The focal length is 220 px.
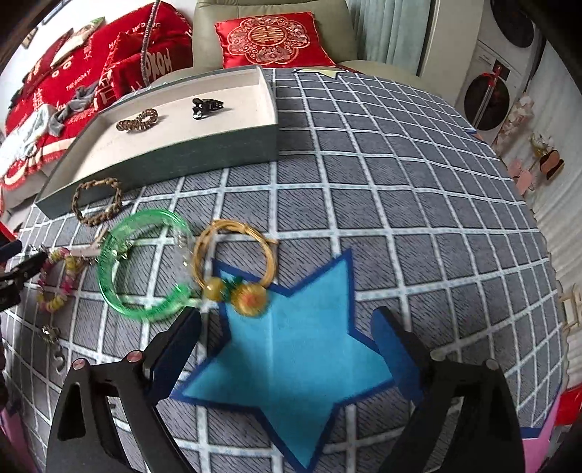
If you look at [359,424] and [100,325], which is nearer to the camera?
[359,424]

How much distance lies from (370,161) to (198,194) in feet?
0.493

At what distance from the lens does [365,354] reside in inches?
4.18

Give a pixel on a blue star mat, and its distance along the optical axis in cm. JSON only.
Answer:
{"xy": [291, 382], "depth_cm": 10.0}

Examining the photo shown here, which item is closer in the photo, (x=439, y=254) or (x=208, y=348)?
(x=208, y=348)

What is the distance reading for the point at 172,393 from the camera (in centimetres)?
9.4

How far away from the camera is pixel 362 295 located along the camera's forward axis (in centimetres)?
12.3

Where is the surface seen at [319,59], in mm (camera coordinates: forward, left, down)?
(583, -125, -676)

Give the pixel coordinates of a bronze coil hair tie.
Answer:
(138, 122)

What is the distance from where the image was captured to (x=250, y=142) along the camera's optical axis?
15.5cm

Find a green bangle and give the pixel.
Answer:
(146,266)

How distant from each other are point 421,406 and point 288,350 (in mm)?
76

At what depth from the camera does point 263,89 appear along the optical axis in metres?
0.229

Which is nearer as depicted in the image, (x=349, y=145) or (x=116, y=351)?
(x=116, y=351)

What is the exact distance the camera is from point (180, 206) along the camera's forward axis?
0.155 metres

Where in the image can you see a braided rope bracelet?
(96,204)

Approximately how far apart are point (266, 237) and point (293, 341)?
0.066m

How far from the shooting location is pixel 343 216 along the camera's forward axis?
5.89 inches

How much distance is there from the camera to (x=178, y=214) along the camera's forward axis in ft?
0.497

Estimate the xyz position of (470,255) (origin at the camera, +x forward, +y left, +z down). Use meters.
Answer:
(0.135, -0.149, 0.005)

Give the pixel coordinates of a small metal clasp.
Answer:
(50, 333)

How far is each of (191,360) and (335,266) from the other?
0.328 feet

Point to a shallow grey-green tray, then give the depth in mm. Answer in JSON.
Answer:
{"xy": [218, 146], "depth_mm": 152}
